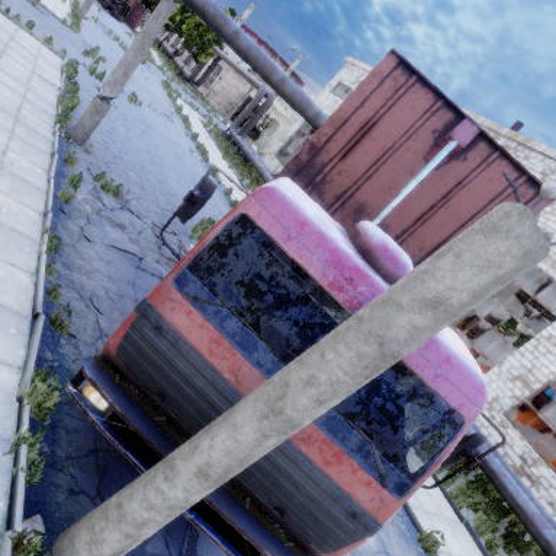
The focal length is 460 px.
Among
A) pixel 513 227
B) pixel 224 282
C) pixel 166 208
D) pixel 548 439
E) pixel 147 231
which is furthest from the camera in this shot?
pixel 548 439

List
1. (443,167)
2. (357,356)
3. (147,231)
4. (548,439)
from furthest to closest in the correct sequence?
(548,439) > (147,231) > (443,167) > (357,356)

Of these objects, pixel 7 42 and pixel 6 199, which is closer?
pixel 6 199

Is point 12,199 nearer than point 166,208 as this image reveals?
Yes

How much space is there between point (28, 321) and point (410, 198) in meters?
5.82

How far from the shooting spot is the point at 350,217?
24.7 feet

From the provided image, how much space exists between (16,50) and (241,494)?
16702 millimetres

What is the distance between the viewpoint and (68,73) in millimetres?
16614

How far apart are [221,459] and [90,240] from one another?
674 centimetres

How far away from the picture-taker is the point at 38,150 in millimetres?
10189

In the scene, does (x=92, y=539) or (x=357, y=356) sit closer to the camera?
(x=357, y=356)

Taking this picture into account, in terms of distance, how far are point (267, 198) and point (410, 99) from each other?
3819mm

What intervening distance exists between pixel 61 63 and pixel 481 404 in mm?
19930

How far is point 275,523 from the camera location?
14.8 ft

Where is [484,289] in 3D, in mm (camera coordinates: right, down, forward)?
(1142, 60, 2853)

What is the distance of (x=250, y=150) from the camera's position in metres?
34.0

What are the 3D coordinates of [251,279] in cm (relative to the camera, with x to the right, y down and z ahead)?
(-33, 1, 540)

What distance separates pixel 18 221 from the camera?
24.6ft

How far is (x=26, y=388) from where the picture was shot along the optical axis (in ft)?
15.9

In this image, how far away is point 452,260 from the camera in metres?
2.87

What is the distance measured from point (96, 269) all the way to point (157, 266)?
214 cm

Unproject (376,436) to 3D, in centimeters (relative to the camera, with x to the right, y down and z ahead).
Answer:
(107, 178, 553)

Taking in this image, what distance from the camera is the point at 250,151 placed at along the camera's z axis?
33.7 m
